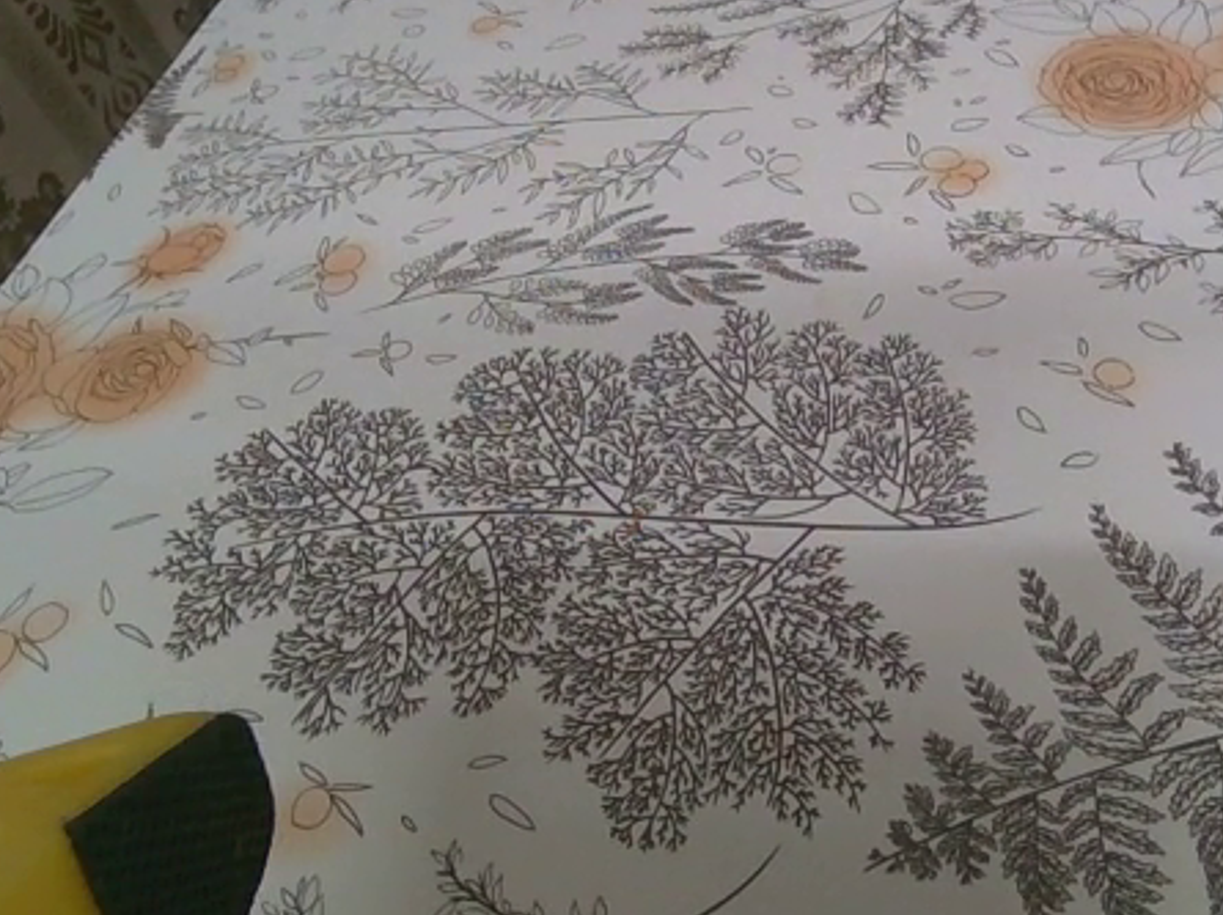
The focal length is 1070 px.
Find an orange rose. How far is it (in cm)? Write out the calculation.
Pixel: (1111, 83)
Opposite edges: (1040, 83), (1205, 83)
Apparent size = 1205 - 1040 = 165 px
Actual size: about 3.9 cm
Depth = focal length * actual size / apparent size = 1070 * 3.9 / 165 = 25.3 cm
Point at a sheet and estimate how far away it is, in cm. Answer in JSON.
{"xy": [787, 380], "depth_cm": 21.4}
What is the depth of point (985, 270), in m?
0.227
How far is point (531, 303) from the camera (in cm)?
23.7
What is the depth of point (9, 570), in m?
0.208
